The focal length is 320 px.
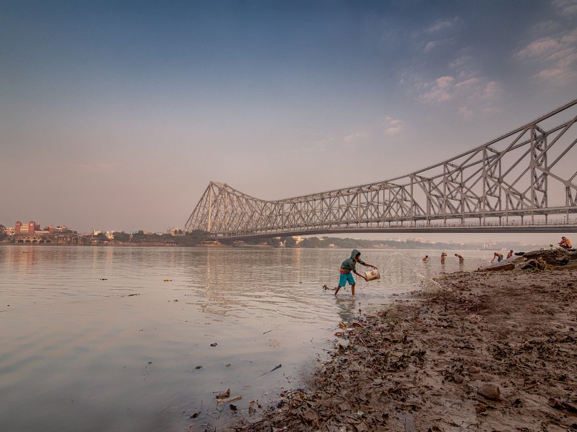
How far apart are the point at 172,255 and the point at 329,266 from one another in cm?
3103

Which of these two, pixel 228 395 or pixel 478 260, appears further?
pixel 478 260

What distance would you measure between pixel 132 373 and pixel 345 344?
3712mm

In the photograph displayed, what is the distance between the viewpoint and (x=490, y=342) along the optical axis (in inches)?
219

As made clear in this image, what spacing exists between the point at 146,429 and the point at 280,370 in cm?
212

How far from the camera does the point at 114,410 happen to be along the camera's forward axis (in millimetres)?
3663

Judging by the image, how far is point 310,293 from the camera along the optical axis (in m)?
13.0

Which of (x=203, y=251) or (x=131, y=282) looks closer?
(x=131, y=282)

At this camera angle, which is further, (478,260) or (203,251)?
(203,251)

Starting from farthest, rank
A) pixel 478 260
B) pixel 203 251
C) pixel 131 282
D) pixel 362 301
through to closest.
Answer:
pixel 203 251 > pixel 478 260 > pixel 131 282 > pixel 362 301

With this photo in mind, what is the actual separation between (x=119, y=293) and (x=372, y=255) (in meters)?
67.9

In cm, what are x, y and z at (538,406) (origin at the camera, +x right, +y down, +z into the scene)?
(256, 196, 328)

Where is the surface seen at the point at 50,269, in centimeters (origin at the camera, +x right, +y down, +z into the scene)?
(-1718, 386, 2289)

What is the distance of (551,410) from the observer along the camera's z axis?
3165 millimetres

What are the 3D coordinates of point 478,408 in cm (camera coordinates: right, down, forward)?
(197, 200, 330)

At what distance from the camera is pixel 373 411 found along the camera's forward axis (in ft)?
11.2

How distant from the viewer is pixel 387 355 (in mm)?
5246

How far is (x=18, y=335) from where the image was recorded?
22.0ft

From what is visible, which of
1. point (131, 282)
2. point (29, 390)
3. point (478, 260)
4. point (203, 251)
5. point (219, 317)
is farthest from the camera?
point (203, 251)

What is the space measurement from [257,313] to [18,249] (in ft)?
290

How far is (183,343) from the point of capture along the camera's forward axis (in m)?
6.25

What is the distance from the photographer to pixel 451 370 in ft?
14.6

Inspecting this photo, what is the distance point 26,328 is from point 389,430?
8089mm
